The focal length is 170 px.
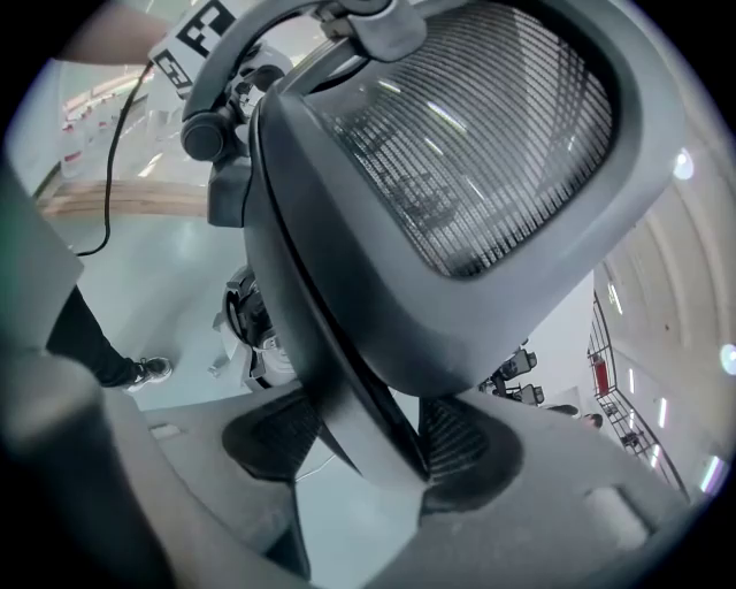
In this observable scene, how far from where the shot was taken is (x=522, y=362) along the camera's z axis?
2.230 meters

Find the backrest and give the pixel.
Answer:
[460, 173]

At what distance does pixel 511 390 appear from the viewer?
2201 mm
